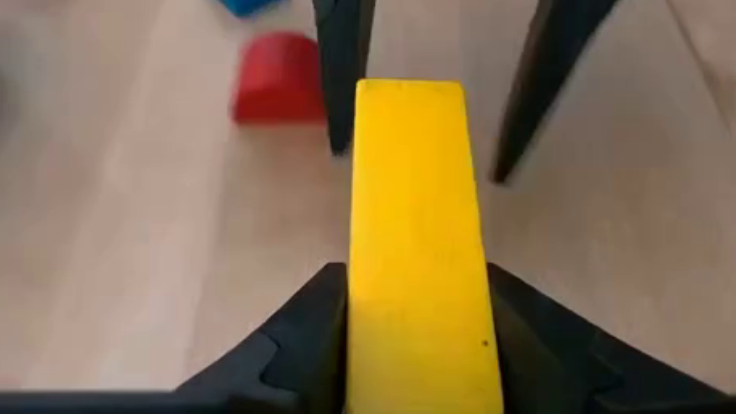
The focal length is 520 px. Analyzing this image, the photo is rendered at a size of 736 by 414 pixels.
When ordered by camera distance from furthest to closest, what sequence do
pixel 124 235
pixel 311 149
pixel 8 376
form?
pixel 311 149, pixel 124 235, pixel 8 376

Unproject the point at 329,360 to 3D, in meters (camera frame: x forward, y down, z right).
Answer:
(0.076, 0.022, -0.006)

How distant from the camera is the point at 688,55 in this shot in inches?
8.78

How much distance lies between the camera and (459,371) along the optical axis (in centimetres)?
8.3

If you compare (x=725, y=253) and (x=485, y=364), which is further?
(x=725, y=253)

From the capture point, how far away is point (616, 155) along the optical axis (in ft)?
0.635

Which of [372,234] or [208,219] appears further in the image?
[208,219]

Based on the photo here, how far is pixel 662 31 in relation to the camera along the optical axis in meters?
0.232

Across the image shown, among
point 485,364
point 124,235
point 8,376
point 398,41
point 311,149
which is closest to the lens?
point 485,364

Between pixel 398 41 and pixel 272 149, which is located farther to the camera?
pixel 398 41

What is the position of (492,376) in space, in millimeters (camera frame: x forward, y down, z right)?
(83, 27, 20)

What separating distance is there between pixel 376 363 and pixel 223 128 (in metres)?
0.146

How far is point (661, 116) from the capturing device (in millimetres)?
204

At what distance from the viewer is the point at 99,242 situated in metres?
0.176

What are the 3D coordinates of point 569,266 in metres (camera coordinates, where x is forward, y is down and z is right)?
(0.169, 0.019, 0.065)

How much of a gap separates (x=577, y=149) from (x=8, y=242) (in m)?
0.206

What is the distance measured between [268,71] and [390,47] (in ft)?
0.207

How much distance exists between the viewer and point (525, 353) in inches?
3.01

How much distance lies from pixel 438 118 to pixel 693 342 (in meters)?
0.108

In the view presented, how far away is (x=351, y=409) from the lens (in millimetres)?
79

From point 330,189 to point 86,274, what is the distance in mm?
86

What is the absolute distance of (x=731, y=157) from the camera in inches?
7.58

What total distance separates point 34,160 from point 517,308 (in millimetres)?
193
